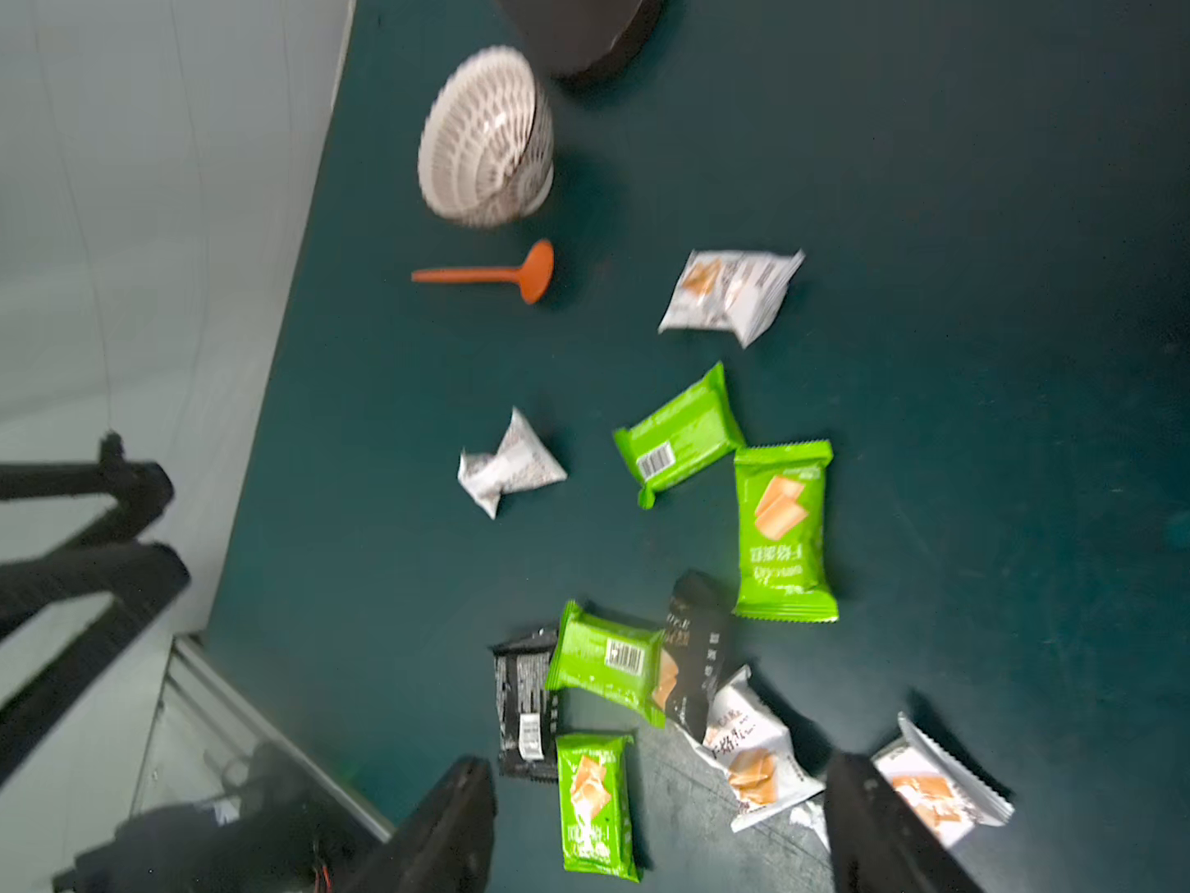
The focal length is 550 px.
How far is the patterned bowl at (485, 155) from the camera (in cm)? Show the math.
Real size ~ 12.6 cm
Opposite edges: (485, 49), (485, 226)
Size in the image = 226 - 49 = 177 px
Distance = focal length * real size / size in the image = 550 * 12.6 / 177 = 39.2 cm
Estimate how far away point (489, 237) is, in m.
0.458
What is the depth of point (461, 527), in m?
0.428
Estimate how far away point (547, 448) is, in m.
0.397
